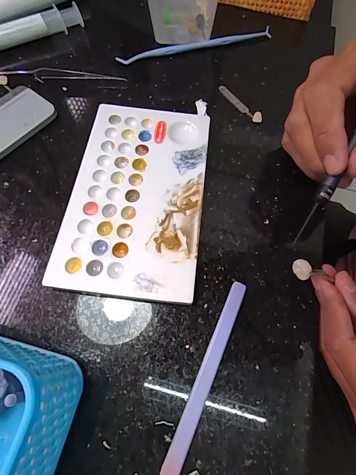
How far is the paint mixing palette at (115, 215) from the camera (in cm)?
20.0
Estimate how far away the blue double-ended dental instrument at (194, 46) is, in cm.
27.4
